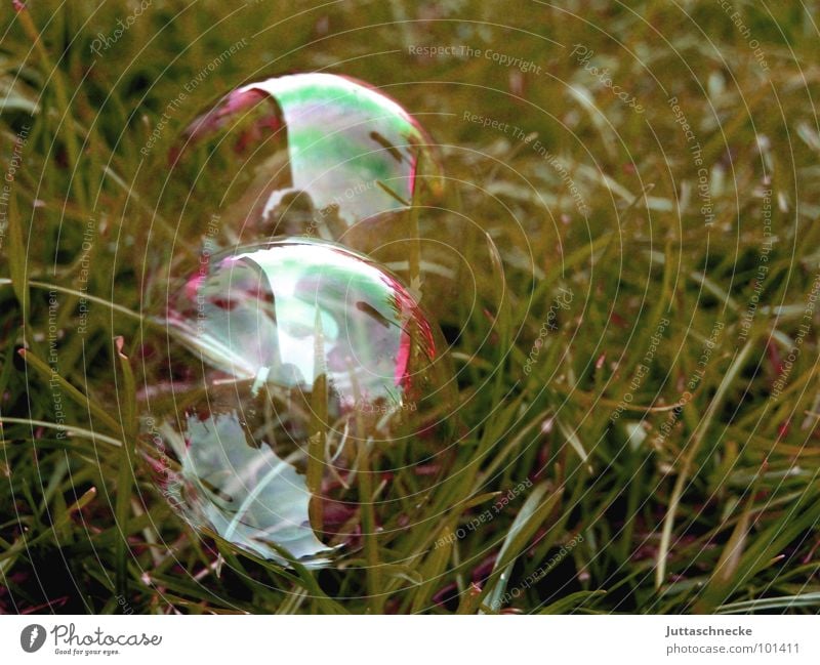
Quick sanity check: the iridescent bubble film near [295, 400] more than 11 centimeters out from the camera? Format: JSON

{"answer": true}

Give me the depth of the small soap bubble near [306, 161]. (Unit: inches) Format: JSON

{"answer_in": 10.5}

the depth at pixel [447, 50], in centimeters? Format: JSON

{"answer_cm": 32.2}

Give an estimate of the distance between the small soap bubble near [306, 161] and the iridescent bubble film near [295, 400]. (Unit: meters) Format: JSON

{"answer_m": 0.046}

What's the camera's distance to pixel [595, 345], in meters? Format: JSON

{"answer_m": 0.281}

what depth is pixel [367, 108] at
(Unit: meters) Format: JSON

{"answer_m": 0.270}

